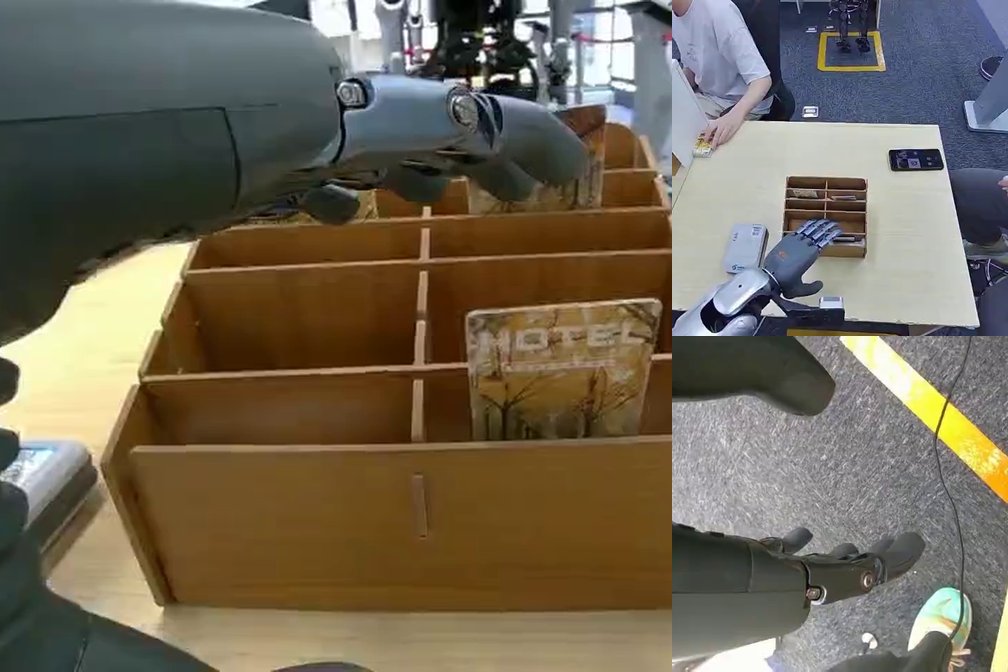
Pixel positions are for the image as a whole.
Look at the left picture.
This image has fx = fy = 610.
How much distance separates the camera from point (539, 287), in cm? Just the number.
22.4
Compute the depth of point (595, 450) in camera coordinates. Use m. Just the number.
0.169
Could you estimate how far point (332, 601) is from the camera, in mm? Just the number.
216
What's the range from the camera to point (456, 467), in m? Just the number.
0.181
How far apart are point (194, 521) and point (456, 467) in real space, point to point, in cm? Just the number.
9.3
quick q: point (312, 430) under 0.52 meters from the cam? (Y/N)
Y.
